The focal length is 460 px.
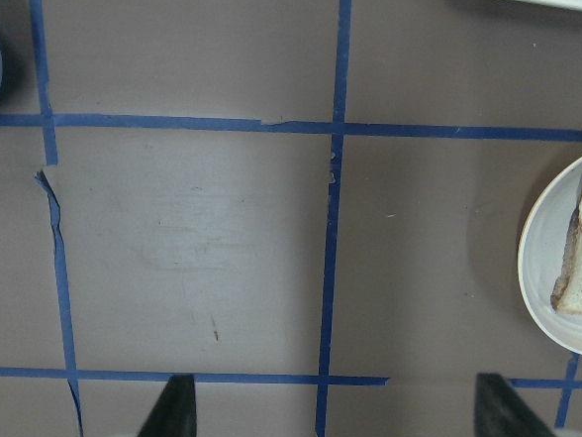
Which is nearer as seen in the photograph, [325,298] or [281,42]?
[281,42]

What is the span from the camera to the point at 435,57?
0.371 m

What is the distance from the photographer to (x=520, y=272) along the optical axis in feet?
1.257

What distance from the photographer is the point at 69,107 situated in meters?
0.379

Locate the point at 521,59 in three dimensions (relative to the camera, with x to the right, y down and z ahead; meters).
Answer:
(0.187, -0.129, 0.371)

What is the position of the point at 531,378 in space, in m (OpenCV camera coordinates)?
(0.234, 0.156, 0.444)

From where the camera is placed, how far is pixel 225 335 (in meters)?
0.431

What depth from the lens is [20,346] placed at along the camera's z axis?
1.420 feet

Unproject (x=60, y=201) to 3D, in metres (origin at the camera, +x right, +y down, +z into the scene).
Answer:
(-0.199, -0.015, 0.398)

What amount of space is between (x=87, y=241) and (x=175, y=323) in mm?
108

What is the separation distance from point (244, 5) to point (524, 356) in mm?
404

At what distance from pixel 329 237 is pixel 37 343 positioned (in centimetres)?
29.1

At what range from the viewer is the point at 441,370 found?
1.447 ft

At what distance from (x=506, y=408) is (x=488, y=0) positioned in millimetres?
340

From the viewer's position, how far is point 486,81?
1.232ft

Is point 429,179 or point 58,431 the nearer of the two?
point 429,179

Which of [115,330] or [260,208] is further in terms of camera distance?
[115,330]

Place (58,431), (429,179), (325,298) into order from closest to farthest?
(429,179), (325,298), (58,431)

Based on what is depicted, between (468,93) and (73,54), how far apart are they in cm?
32.1

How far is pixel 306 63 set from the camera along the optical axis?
0.371m

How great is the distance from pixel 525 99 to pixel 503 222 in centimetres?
10.6

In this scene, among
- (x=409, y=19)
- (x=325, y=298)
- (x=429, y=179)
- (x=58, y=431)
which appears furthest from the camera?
(x=58, y=431)

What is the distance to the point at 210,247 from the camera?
0.409 m
